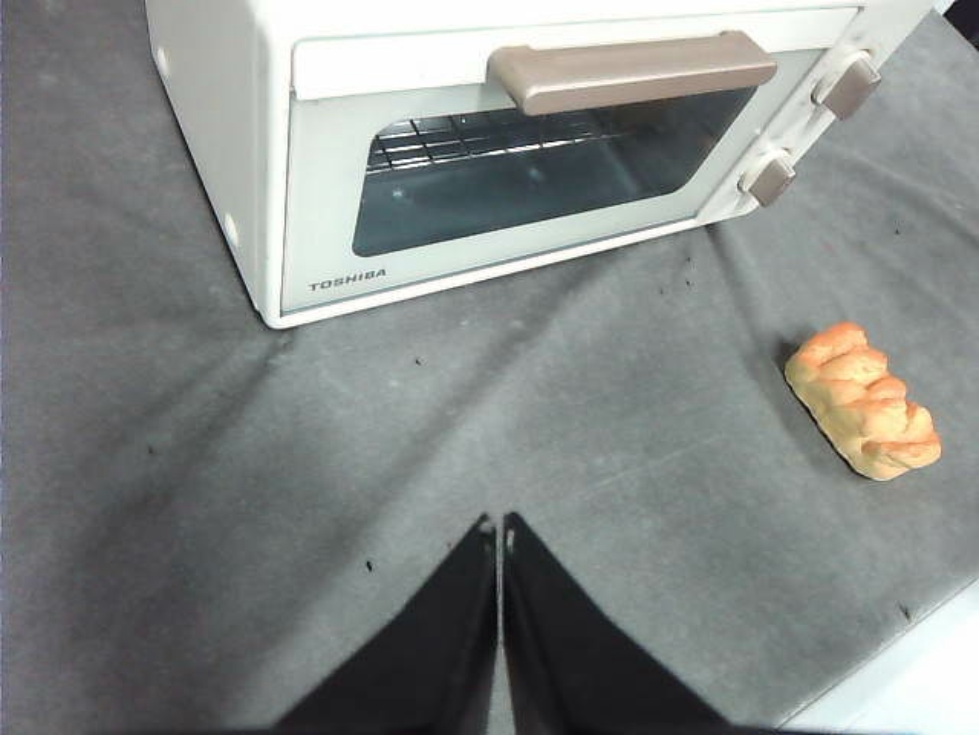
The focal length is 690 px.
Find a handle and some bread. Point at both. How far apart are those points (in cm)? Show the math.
Handle: at (548, 80), depth ≈ 25.6 cm
Bread: at (881, 432), depth ≈ 42.6 cm
Difference in the image plane ≈ 25.9 cm
Depth difference = 42.6 − 25.6 = 17.0 cm
Straight-line distance = √(difference in the image plane² + depth difference²) = √(25.9² + 17.0²) = 31.0 cm
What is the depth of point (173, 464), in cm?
33.7
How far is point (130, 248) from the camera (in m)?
0.388
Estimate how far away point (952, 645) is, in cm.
41.8
